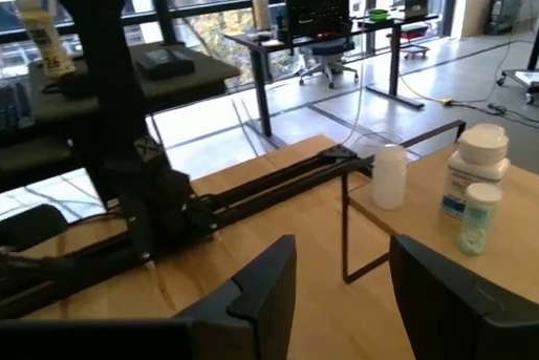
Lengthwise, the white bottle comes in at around 6.8 cm.
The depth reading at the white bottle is 33.7 cm.
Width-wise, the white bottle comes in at 3.6 cm.
